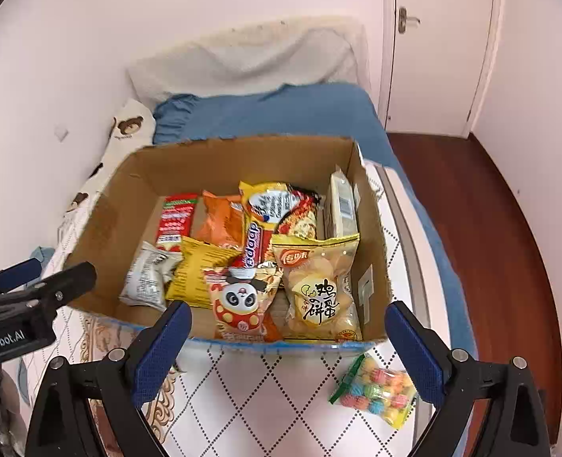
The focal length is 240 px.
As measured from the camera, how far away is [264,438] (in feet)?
0.625

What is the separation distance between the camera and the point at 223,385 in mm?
228

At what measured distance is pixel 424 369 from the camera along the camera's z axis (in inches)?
2.48

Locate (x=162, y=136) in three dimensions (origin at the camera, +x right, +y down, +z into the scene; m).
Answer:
(-0.670, -0.521, 1.200)

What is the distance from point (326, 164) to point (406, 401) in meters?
0.312

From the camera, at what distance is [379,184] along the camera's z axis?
1.245 ft

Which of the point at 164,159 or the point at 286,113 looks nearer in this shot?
the point at 164,159

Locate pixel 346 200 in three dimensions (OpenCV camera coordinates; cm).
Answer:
(7.8, -3.3, 28.6)

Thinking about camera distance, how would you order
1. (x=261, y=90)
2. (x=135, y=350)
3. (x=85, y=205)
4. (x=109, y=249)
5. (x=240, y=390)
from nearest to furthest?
(x=135, y=350), (x=240, y=390), (x=109, y=249), (x=85, y=205), (x=261, y=90)

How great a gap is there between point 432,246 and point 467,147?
6.427 feet

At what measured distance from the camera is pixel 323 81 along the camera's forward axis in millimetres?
1287

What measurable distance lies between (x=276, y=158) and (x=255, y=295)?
18.9 cm

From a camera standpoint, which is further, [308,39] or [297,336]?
[308,39]

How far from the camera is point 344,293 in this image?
22.4 centimetres

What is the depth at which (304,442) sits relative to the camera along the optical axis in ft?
0.608

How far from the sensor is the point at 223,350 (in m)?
0.250

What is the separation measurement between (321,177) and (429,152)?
5.384ft

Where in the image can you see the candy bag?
[374, 395]

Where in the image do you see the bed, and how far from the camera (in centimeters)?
[273, 393], 21.9 centimeters

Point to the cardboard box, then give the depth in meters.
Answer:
(130,186), 0.322 meters
